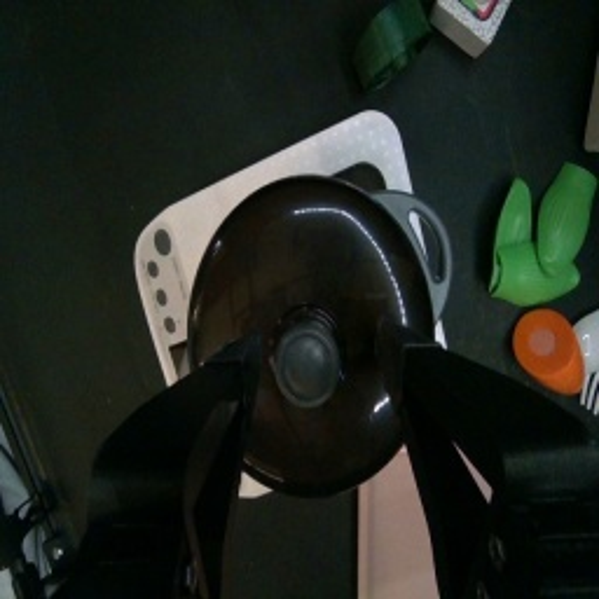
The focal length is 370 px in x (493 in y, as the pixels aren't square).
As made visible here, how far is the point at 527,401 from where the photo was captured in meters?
0.082

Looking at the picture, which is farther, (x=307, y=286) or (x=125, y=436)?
(x=307, y=286)

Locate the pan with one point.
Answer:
(317, 352)

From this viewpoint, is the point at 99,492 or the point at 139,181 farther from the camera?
the point at 139,181

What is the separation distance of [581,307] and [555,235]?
52 millimetres

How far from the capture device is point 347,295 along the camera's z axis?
16.0 centimetres

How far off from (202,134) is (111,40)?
8.0cm

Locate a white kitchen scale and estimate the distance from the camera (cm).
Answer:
(164,272), 24.9 cm

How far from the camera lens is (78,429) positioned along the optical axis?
0.935 ft

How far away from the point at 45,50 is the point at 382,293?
0.887 ft

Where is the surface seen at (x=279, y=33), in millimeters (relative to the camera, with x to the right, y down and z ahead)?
(-15, -134, 247)

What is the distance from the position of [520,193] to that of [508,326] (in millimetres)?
70

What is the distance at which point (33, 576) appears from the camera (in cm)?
29.2

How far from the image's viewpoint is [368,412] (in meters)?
0.167

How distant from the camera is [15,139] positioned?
0.264 m

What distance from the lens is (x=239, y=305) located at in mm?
166

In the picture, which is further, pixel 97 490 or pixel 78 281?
pixel 78 281

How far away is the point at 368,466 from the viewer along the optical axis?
17.2cm

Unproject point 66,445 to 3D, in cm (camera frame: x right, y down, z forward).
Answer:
(-18.5, 8.8, 28.7)
